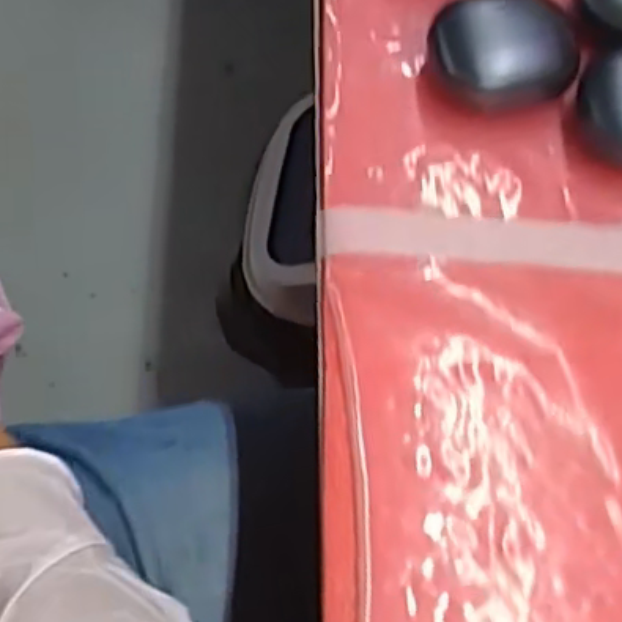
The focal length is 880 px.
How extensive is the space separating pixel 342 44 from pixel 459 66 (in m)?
0.057

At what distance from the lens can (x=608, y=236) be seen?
1.086 ft

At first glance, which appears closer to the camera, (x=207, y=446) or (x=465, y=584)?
(x=465, y=584)

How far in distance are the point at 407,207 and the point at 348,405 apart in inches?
3.19

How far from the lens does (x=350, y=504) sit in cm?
30.1

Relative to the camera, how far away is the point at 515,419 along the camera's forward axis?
1.005ft

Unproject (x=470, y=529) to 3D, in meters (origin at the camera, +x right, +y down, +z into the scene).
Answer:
(0.052, 0.071, 0.295)

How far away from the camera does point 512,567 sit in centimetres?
29.0

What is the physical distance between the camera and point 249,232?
0.808 metres

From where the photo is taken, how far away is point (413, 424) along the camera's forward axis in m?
0.306

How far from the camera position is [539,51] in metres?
0.338

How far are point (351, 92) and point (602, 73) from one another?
98 mm

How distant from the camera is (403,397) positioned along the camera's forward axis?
30.9cm

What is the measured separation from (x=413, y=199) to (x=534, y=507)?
0.120 metres

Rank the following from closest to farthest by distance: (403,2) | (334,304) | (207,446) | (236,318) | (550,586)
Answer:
(550,586)
(334,304)
(403,2)
(207,446)
(236,318)

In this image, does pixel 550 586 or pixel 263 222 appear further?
pixel 263 222

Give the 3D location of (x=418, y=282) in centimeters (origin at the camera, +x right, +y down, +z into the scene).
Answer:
(3.9, -1.1, 32.5)

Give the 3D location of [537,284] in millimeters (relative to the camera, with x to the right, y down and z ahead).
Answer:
(83, -10, 324)

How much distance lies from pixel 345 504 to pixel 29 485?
11.1cm

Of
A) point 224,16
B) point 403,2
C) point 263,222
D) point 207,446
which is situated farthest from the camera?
point 224,16

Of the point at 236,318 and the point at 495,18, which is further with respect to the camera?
the point at 236,318

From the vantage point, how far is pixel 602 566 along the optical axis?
0.290 meters

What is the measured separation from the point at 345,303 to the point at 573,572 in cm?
11.8
